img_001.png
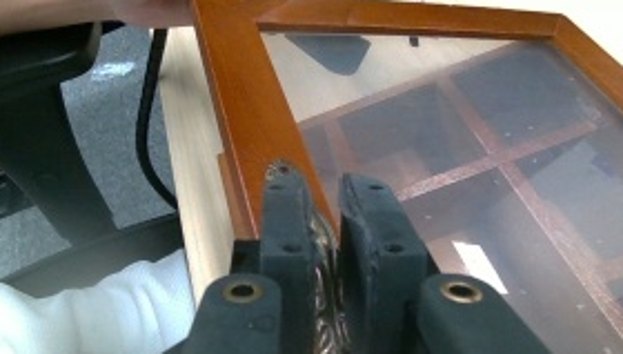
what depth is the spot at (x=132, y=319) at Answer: 13.6 in
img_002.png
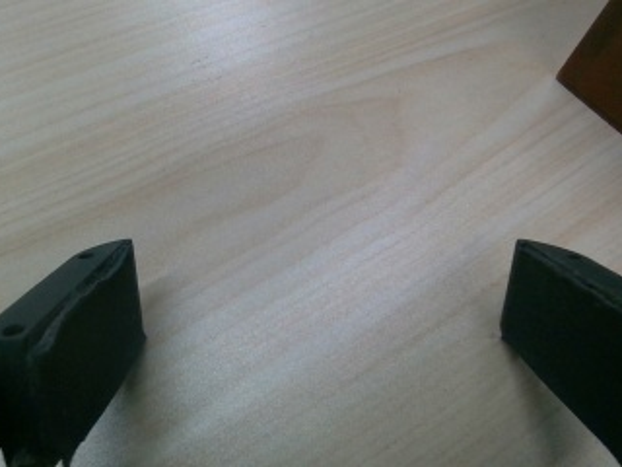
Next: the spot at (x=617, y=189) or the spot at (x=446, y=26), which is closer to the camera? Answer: the spot at (x=617, y=189)
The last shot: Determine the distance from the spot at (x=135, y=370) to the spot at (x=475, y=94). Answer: 5.2 in
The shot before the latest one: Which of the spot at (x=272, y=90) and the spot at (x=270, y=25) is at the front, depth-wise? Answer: the spot at (x=272, y=90)
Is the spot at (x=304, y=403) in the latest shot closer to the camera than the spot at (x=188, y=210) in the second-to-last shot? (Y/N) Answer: Y
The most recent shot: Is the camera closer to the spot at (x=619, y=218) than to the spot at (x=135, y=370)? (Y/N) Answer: N
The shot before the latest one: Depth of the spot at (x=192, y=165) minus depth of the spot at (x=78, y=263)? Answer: -5.7 in
